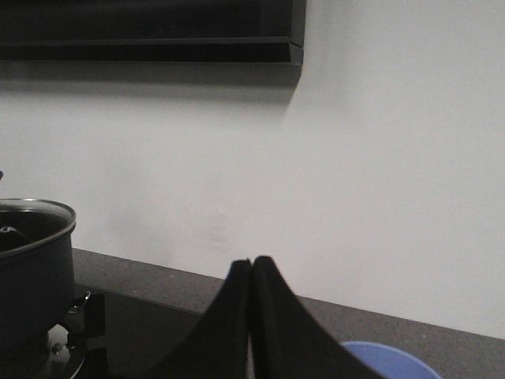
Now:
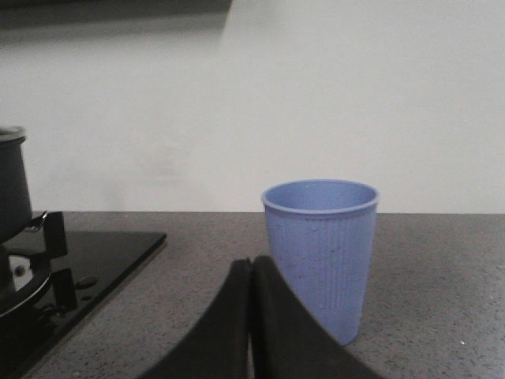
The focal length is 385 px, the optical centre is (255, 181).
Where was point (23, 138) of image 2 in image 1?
[74, 225]
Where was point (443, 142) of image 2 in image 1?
out of view
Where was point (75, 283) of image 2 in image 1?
[106, 377]
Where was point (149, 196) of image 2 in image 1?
[195, 258]
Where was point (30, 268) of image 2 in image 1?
[67, 346]
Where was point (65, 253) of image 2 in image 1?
[103, 333]
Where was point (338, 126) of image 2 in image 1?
[403, 221]
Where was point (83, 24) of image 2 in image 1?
[151, 85]
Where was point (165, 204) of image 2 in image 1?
[210, 269]
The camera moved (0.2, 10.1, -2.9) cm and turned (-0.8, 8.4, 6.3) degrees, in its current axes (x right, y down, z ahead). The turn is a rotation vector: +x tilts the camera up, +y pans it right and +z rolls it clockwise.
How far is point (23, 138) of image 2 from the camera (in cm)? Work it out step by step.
In image 1: (74, 225)
Lens distortion: small
Without the rotation = (74, 225) rotated by (0.8, -8.4, -6.3) degrees = (6, 248)
Disparity in y = 248 - 138 = 110 px
Pixels from centre = 248 - 181 = 67 px
Depth = (focal length * move down - pixels from centre * move ahead) / disparity = (385 * 10.1 - 67 * (-2.9)) / 110 = (3888.5 - (-194.3)) / 110 = 4082.8 / 110 = 37.1 cm
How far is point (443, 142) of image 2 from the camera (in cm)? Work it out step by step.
In image 1: out of view, so can't triangulate
Estimated depth ~ 51.1 cm
